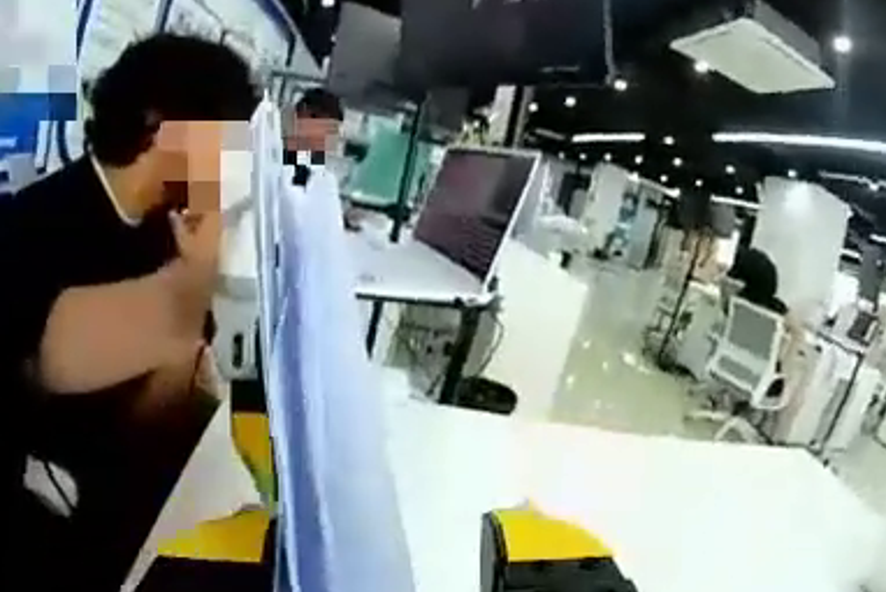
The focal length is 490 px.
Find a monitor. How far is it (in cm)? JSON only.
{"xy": [481, 184], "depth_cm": 85.4}
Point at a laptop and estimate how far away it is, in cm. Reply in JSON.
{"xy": [444, 263], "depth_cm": 89.4}
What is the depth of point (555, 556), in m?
0.081
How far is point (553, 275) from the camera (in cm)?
216.8
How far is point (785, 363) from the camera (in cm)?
224.1
